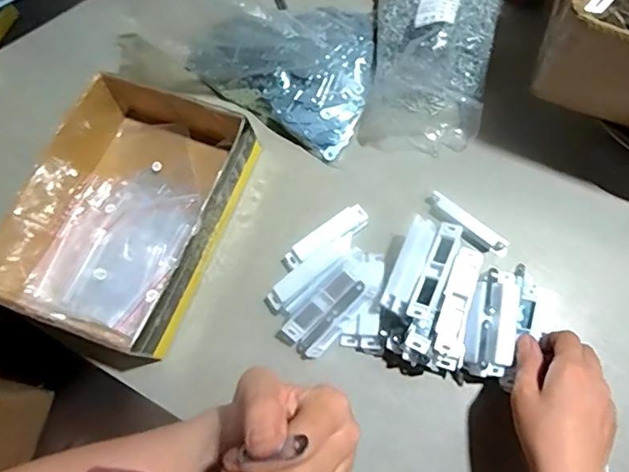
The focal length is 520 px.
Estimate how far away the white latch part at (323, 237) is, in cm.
54.8
